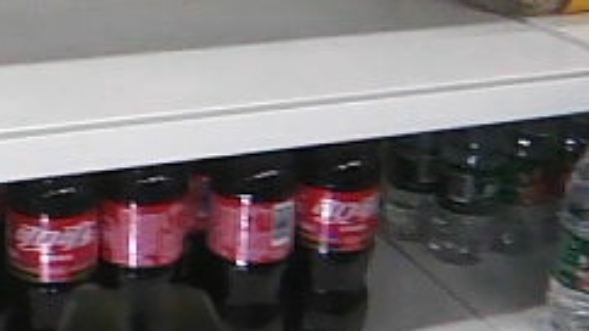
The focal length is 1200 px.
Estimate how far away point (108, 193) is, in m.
1.02
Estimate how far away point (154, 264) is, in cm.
102.9
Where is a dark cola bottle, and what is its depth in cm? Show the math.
Pixel: (49, 225)
Edges: (8, 277), (91, 277)
Size in the image = 91 - 8 = 83 px
True size ≈ 6.9 cm
Depth = focal length × true size / size in the image = 1200 × 6.9 / 83 = 99.8 cm
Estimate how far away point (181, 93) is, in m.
0.89
